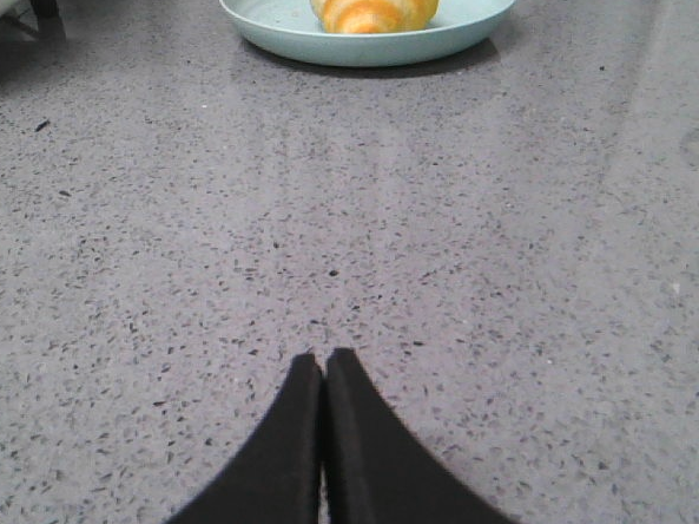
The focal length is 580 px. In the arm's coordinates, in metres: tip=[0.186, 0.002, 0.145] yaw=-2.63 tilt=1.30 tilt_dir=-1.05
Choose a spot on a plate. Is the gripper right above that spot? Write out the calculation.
Plate: pixel (275, 14)
Where the gripper would land: (337, 506)
Error right in the image ≈ -0.033 m
Error up in the image ≈ 0.380 m
Image right, in the arm's axes = (cos(yaw), sin(yaw)) = (cos(-2.63), sin(-2.63)) = (-0.872, -0.490)
Image up, in the arm's axes = (-sin(yaw), cos(yaw)) = (0.490, -0.872)
Move = error right × image right + error up × image up = -0.033 × (-0.872, -0.490) + 0.380 × (0.490, -0.872) = (0.215, -0.315) m
Target = tip + move = (0.186, 0.002) + (0.215, -0.315) = (0.401, -0.313) m
Distance to move = √(0.215² + (-0.315)²) = 0.381 m
Lined up (within 0.02 m)? 0.381 ≥ 0.02, so no
